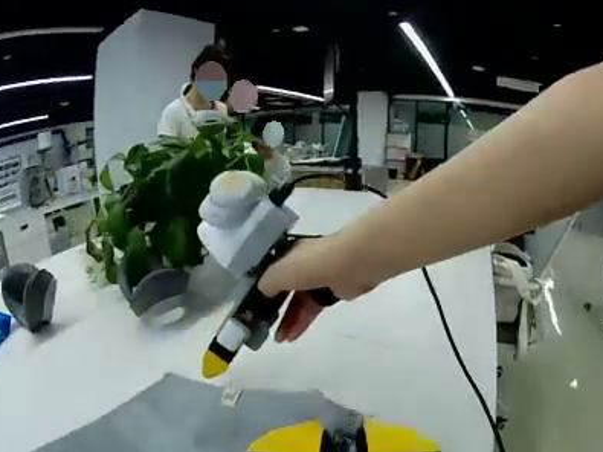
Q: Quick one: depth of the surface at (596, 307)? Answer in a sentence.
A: Measured from the camera, the surface at (596, 307) is 1.704 m away.
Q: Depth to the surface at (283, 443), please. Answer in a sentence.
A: In this image, the depth of the surface at (283, 443) is roughly 0.083 m.
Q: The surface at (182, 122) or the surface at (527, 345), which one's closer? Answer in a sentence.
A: Comparing the surface at (527, 345) and the surface at (182, 122), the smaller distance from the camera belongs to the surface at (527, 345).
